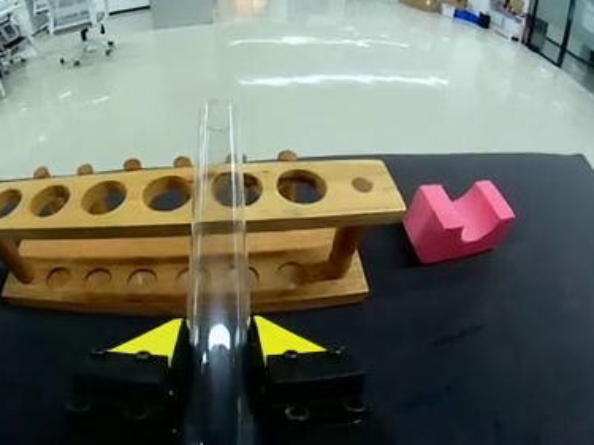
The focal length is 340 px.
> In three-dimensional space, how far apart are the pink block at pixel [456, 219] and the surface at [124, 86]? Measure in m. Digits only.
2.51
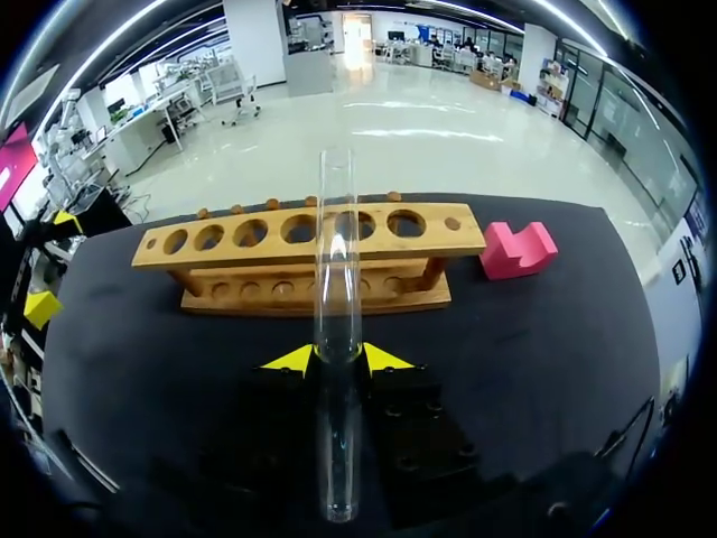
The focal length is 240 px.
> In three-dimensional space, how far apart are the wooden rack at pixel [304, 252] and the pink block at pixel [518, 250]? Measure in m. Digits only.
0.18
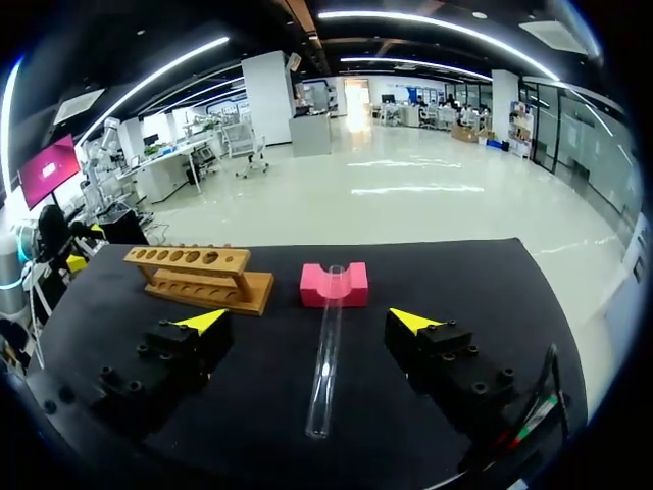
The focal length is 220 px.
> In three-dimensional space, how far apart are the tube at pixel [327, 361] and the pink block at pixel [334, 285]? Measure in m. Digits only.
0.10
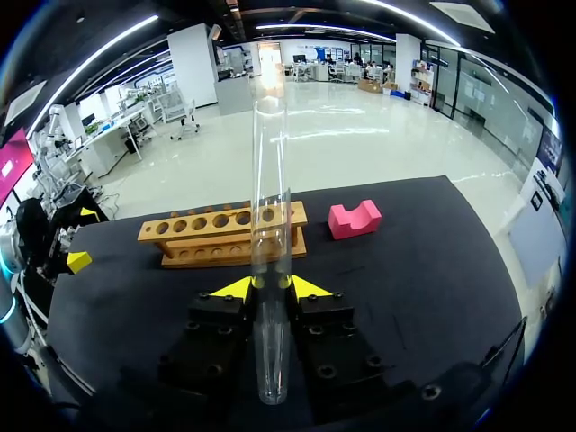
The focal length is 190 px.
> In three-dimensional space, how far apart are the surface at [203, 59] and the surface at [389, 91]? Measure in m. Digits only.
5.25
